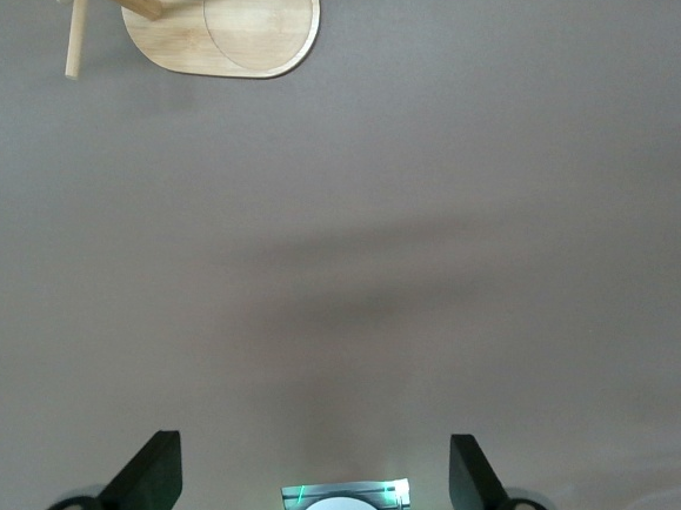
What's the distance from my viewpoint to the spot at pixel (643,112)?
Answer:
around 0.513 metres
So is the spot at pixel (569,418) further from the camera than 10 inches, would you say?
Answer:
yes
